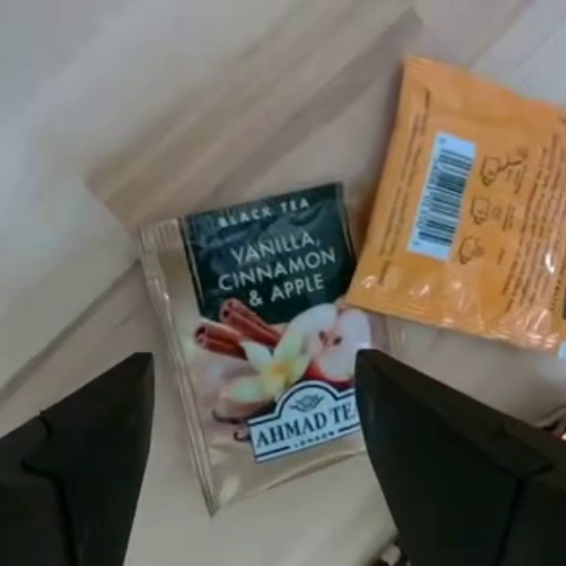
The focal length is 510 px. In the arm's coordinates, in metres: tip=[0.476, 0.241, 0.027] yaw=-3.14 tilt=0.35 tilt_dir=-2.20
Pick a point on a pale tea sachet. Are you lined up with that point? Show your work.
Pale tea sachet: pixel (271, 337)
Where the gripper would land: (237, 359)
Error right in the image ≈ 0.009 m
Error up in the image ≈ 0.005 m
Image right, in the arm's axes = (cos(yaw), sin(yaw)) = (cos(-3.14), sin(-3.14)) = (-1.000, -0.002)
Image up, in the arm's axes = (-sin(yaw), cos(yaw)) = (0.002, -1.000)
Move = error right × image right + error up × image up = 0.009 × (-1.000, -0.002) + 0.005 × (0.002, -1.000) = (-0.009, -0.005) m
New position = tip + move = (0.476, 0.241) + (-0.009, -0.005) = (0.467, 0.236) m
Distance to move = √((-0.009)² + (-0.005)²) = 0.010 m
Lined up (within 0.02 m)? 0.010 < 0.02, so yes
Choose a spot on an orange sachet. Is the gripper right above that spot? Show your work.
Orange sachet: pixel (485, 206)
Where the gripper would land: (237, 359)
Error right in the image ≈ 0.065 m
Error up in the image ≈ 0.039 m
Image right, in the arm's axes = (cos(yaw), sin(yaw)) = (cos(-3.14), sin(-3.14)) = (-1.000, -0.002)
Image up, in the arm's axes = (-sin(yaw), cos(yaw)) = (0.002, -1.000)
Move = error right × image right + error up × image up = 0.065 × (-1.000, -0.002) + 0.039 × (0.002, -1.000) = (-0.065, -0.039) m
New position = tip + move = (0.476, 0.241) + (-0.065, -0.039) = (0.411, 0.202) m
Distance to move = √((-0.065)² + (-0.039)²) = 0.076 m
Lined up (within 0.02 m)? 0.076 ≥ 0.02, so no
